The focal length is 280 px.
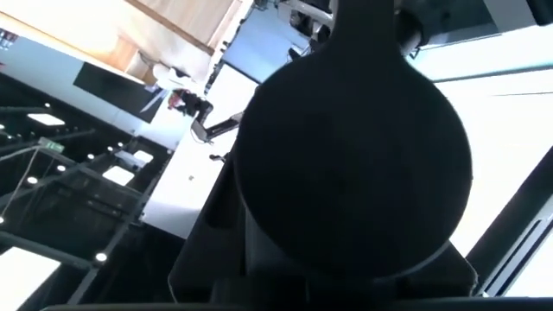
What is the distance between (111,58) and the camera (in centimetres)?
125.4

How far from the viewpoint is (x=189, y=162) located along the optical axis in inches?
131.72

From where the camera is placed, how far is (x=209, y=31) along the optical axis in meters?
0.650

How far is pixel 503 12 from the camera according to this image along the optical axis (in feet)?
1.387

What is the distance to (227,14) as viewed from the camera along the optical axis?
0.640 meters

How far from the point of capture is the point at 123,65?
4.201ft

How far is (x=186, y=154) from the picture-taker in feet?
10.953
